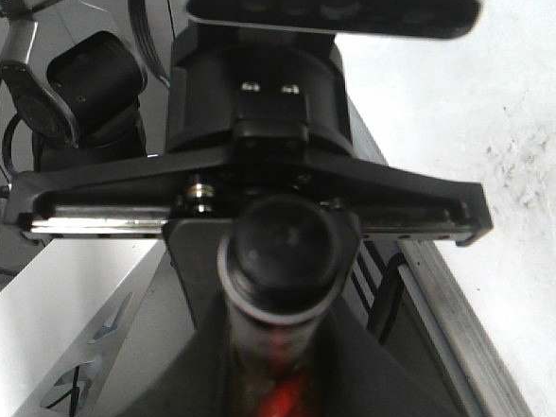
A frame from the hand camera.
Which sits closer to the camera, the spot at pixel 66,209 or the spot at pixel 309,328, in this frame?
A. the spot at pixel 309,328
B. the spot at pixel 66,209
A
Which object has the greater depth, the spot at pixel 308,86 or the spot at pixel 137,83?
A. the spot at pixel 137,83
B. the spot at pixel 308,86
A
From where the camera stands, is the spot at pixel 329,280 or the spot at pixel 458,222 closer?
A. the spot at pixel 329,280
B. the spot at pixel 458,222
A
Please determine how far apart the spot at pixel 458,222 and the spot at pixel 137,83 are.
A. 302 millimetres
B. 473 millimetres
A
